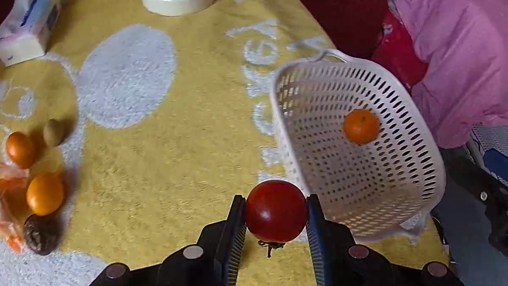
Grasp planning: width of the small red fruit seen at (276,213)? Reply in plain English. Somewhere near 2.9 centimeters.
Quick one: depth of the small red fruit seen at (276,213)? Reply in plain English. Its depth is about 11.0 centimeters.
Compare the depth of the pink duvet seen at (463,13) and the white perforated basket seen at (373,188). Which is farther? Reply in plain English. The pink duvet is deeper.
